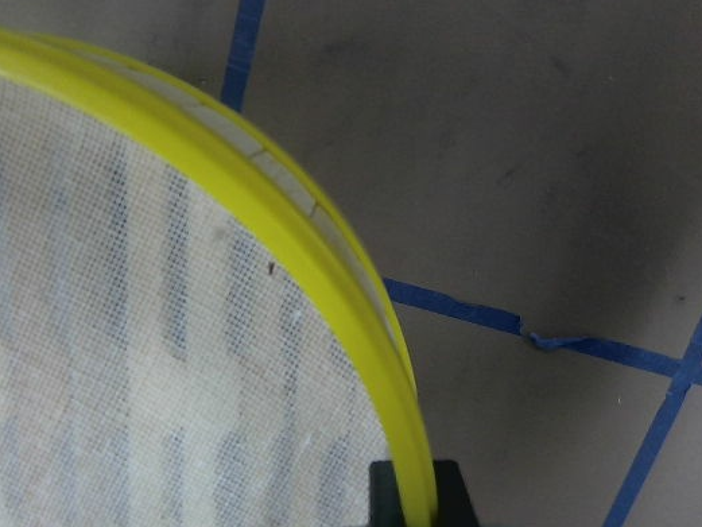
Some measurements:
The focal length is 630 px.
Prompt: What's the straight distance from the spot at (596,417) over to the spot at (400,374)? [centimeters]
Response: 22.2

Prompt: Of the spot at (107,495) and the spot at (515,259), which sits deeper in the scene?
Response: spot at (515,259)

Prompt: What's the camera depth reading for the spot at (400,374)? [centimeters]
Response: 12.1

